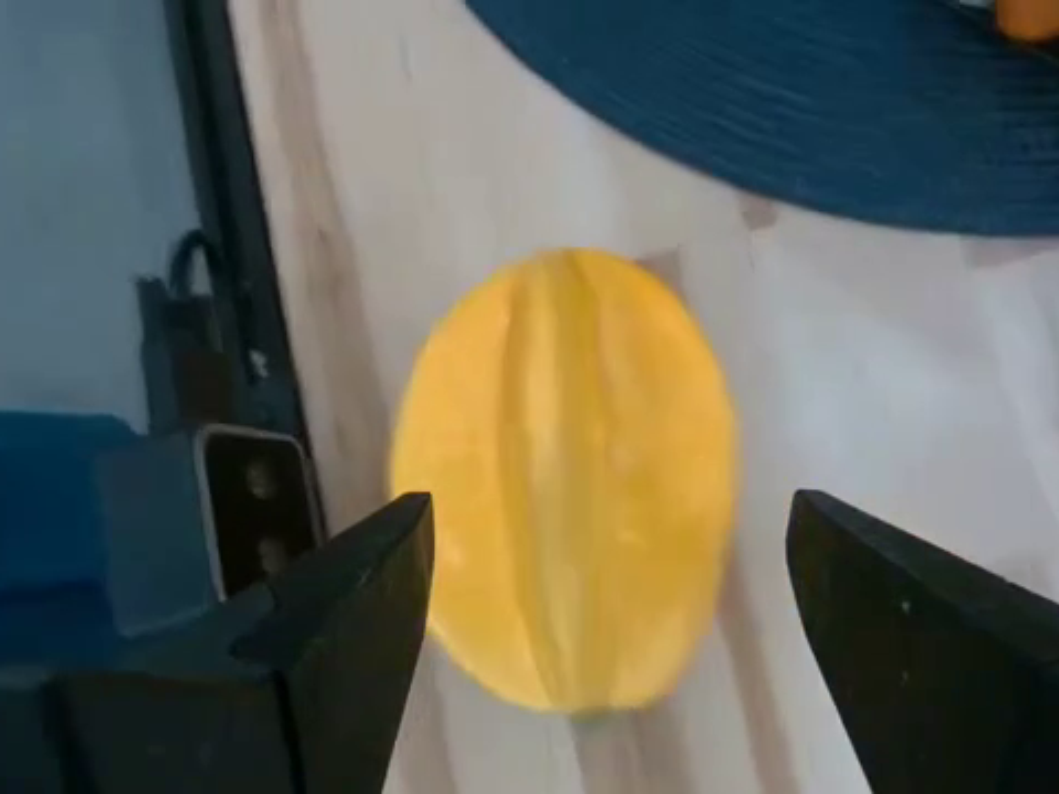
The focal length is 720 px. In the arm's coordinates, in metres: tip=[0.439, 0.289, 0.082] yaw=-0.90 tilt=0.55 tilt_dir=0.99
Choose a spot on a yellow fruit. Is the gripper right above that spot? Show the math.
Yellow fruit: at (565, 477)
Going straight down, the gripper lands at: (626, 519)
Error right in the picture ≈ -0.011 m
Error up in the picture ≈ 0.007 m
Picture right, in the arm's axes = (cos(yaw), sin(yaw)) = (cos(-0.90), sin(-0.90)) = (0.622, -0.783)
Picture up, in the arm's axes = (-sin(yaw), cos(yaw)) = (0.783, 0.622)
Move = error right * picture right + error up * picture up = -0.011 * (0.622, -0.783) + 0.007 * (0.783, 0.622) = (-0.001, 0.013) m
Target = tip + move = (0.439, 0.289) + (-0.001, 0.013) = (0.438, 0.302) m
Distance to move = sqrt((-0.001)^2 + 0.013^2) = 0.013 m
Lined up (within 0.02 m)? 0.013 < 0.02, so yes
